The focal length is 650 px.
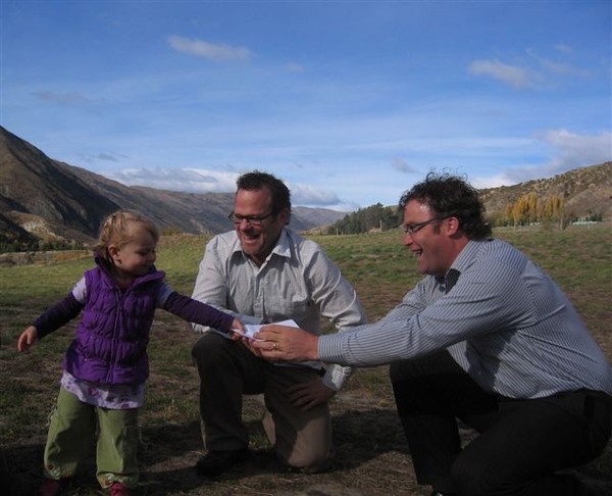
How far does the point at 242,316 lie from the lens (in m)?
4.03

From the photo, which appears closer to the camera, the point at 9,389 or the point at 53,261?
the point at 9,389

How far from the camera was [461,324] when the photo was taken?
3.01 meters

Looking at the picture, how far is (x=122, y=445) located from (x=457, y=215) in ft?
6.88

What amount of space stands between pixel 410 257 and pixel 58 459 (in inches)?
885

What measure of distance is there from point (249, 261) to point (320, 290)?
50 centimetres

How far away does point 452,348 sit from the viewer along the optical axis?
3.66 m

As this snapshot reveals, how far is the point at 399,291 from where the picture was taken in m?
16.3

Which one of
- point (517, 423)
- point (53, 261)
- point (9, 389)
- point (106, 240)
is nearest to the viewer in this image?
point (517, 423)

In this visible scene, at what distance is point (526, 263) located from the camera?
316 cm

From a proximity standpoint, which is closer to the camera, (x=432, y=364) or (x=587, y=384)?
(x=587, y=384)

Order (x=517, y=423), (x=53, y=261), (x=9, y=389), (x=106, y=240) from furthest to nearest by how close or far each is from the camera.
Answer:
(x=53, y=261) > (x=9, y=389) > (x=106, y=240) > (x=517, y=423)

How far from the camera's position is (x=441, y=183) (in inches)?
134

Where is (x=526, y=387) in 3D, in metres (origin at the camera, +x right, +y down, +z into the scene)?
(1.07, 0.67, 3.17)

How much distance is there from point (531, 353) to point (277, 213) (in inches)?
69.1

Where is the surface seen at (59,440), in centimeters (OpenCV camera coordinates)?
(-130, 102, 346)

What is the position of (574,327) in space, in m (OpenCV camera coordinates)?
(1.30, 0.38, 3.15)

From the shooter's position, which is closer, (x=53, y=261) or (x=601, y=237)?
(x=601, y=237)

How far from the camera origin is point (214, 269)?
4.20m

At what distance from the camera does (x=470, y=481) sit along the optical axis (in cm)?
292

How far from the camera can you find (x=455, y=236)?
131 inches

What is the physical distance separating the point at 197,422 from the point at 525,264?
271 cm

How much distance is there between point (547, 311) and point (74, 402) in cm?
244
